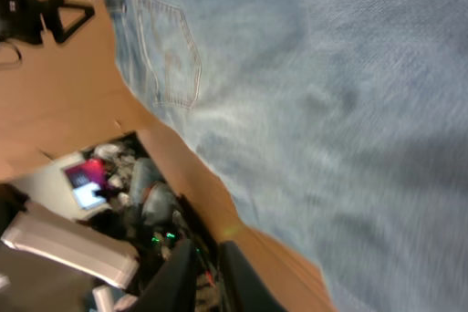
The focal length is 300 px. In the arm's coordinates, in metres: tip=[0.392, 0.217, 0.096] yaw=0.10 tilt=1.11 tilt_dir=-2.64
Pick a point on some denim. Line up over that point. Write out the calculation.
Denim: at (321, 85)
Spot straight below the gripper: (420, 143)
Gap right in the image ≈ -0.061 m
Gap up in the image ≈ -0.005 m, ignoring height (the point only appears above the landing spot because of the viewpoint)
Image right, in the arm's axes = (cos(yaw), sin(yaw)) = (cos(0.10), sin(0.10)) = (0.995, 0.100)
Image up, in the arm's axes = (-sin(yaw), cos(yaw)) = (-0.100, 0.995)
Move = gap right · image right + gap up · image up = -0.061 · (0.995, 0.100) + (-0.005) · (-0.100, 0.995) = (-0.060, -0.011) m
Goal = tip + move = (0.392, 0.217) + (-0.060, -0.011) = (0.332, 0.206) m
Distance to move = √((-0.060)² + (-0.011)²) = 0.061 m
Lined up before the move (within 0.02 m)? 0.061 ≥ 0.02, so no
